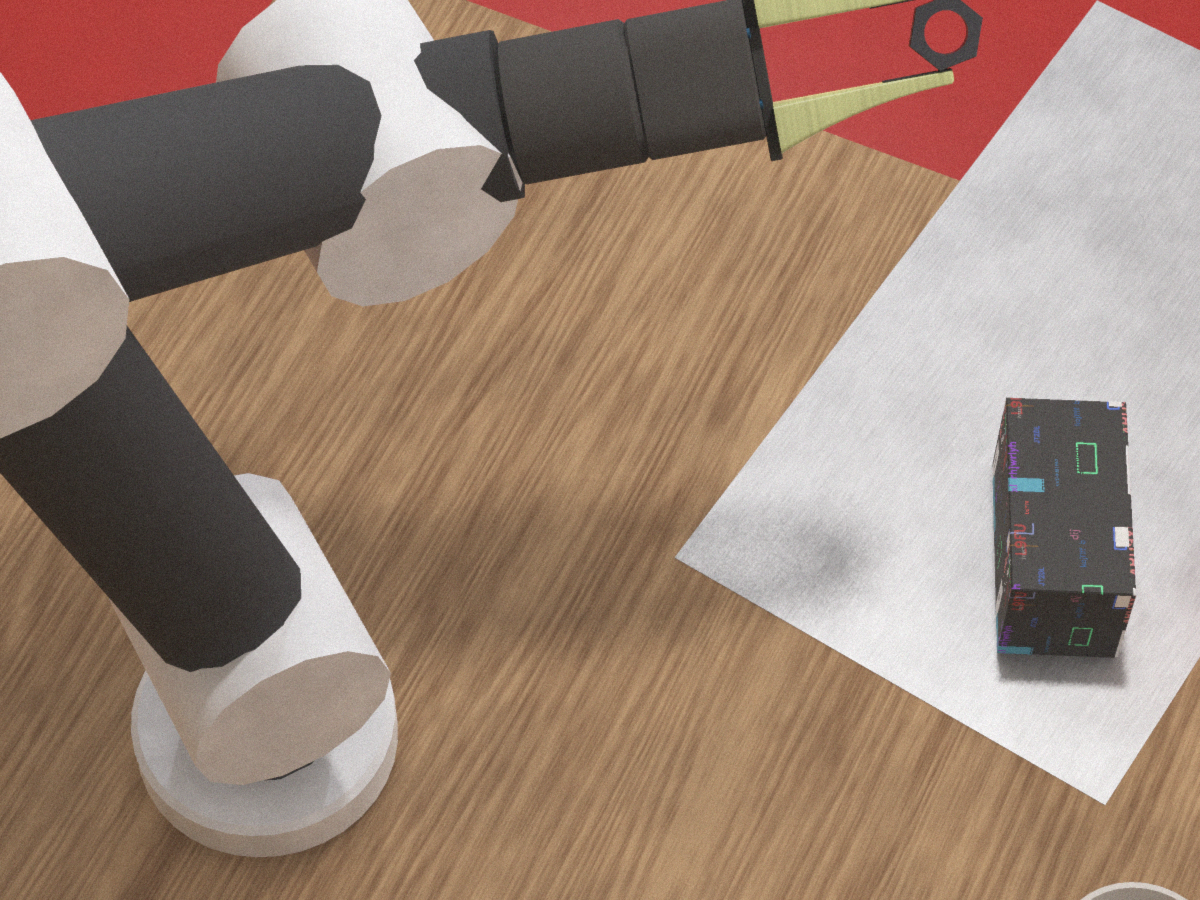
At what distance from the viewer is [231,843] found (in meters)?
1.62

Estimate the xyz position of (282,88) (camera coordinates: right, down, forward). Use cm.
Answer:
(-14.4, -16.4, 137.6)

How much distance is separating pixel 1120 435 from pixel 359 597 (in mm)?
437

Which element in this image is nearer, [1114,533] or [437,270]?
[437,270]

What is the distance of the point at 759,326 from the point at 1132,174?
260 mm

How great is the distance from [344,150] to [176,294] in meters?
0.47

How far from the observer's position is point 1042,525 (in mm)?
1658

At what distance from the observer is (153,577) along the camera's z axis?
1.40 metres

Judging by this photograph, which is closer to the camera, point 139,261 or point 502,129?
point 139,261

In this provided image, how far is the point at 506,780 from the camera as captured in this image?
1657 millimetres

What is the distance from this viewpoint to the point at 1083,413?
1696 millimetres

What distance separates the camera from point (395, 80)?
142.5 cm

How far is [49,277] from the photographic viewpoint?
115.6 centimetres

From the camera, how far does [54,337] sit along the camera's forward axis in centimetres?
118.7

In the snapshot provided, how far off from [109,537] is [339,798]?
30.5cm

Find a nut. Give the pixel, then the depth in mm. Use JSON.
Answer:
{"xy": [960, 53], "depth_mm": 1441}

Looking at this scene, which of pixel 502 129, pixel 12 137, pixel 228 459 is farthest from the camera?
pixel 228 459

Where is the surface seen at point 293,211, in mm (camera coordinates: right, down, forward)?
(-137, -107, 1353)
